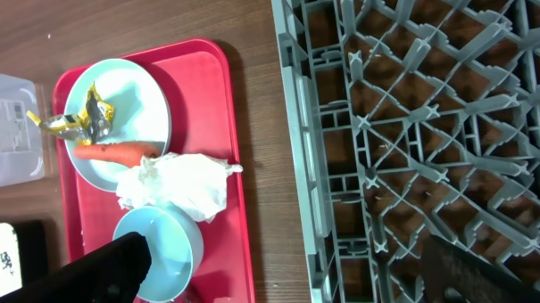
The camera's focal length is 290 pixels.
| the grey plastic rack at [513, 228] lateral position vs fingertips | 7.4 inches right |
| the grey plastic rack along-axis offset from the jaw tips | 4.4 inches |
